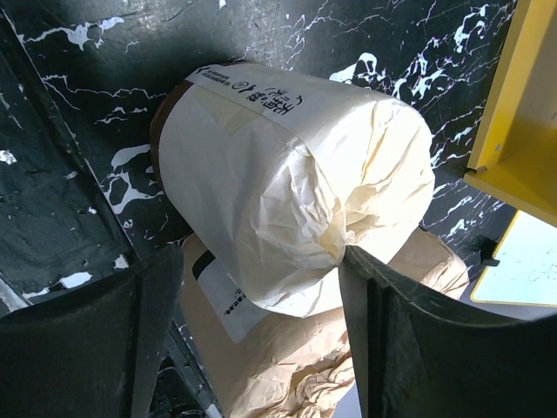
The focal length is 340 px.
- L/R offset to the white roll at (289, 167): 1.1 centimetres to the right.
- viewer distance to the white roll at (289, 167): 11.4 centimetres.
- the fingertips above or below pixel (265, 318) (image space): Above.
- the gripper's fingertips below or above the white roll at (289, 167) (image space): Below.
